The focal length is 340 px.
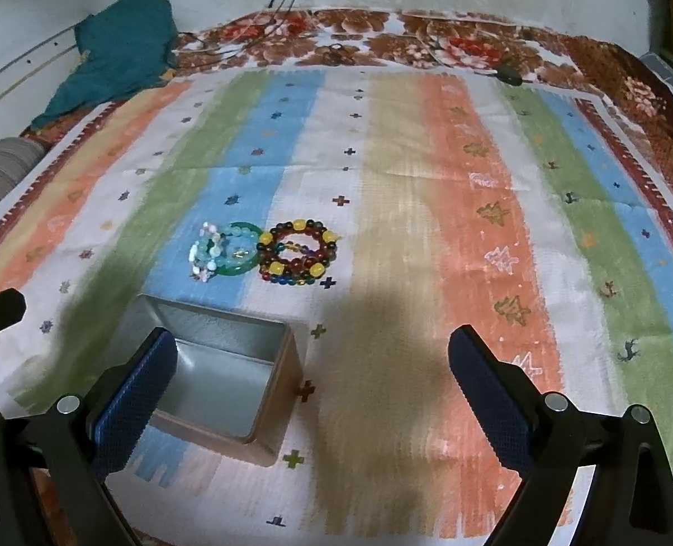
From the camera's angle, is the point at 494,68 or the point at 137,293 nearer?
the point at 137,293

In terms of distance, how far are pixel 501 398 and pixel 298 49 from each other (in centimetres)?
92.8

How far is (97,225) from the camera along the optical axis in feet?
1.327

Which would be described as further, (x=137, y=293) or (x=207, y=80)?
(x=207, y=80)

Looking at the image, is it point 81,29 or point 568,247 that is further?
point 81,29

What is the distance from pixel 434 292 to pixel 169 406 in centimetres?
26.6

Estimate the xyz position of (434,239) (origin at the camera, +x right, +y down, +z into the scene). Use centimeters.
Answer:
(10.8, -3.6, 36.7)

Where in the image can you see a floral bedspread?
(431,37)

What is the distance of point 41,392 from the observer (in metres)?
0.243

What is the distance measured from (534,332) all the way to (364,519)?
0.734ft

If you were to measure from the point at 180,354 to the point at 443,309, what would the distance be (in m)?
0.248

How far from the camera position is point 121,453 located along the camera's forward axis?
0.217 feet

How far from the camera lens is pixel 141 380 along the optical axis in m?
0.082

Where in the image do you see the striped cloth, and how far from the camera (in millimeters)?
(431, 238), 368 millimeters

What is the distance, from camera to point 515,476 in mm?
211

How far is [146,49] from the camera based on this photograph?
0.748 m

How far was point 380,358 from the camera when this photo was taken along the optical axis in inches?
11.30

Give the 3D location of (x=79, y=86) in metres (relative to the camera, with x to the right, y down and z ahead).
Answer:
(-0.737, -0.519, 0.671)

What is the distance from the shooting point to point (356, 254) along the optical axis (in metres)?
0.358
